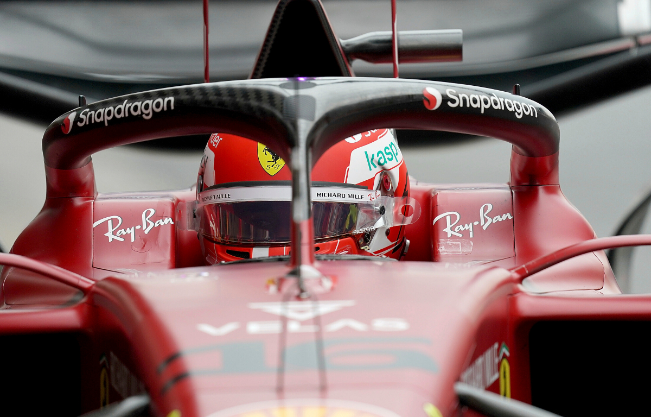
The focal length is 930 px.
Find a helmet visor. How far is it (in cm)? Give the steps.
Position in the image: (276, 212)
Edges: (194, 216), (419, 208)
Apparent span = √((419 - 194)² + (216 - 208)²) = 225 px
Real span ≈ 26.5 cm
Distance = focal length · real span / apparent span = 930 · 26.5 / 225 = 109.5 cm
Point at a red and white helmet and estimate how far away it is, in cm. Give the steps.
Position in the image: (266, 199)
Edges: (197, 203), (408, 193)
Apparent span = √((408 - 197)² + (203 - 193)²) = 211 px
Real span ≈ 25.5 cm
Distance = focal length · real span / apparent span = 930 · 25.5 / 211 = 112.4 cm
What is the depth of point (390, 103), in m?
0.826
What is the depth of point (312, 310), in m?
0.693
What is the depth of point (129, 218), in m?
1.193
